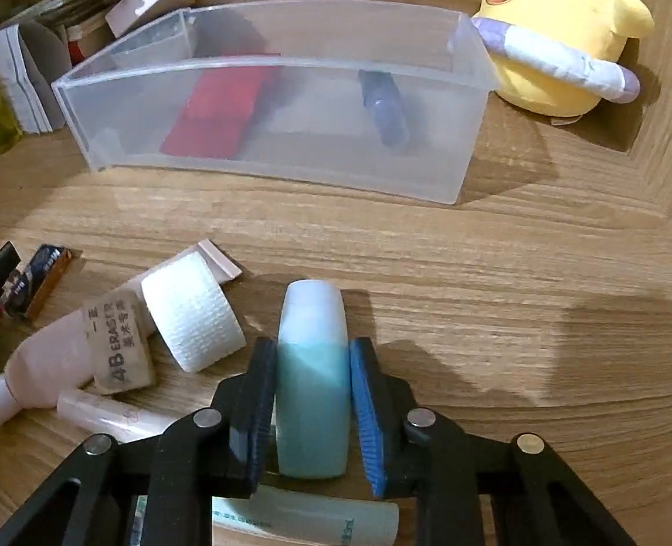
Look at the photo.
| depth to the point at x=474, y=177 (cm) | 20.2 |
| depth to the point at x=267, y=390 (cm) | 9.4 |
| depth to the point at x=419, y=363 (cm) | 13.3 |
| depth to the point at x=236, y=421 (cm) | 7.7 |
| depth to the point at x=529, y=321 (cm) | 14.2 |
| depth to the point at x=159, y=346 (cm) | 13.7 |
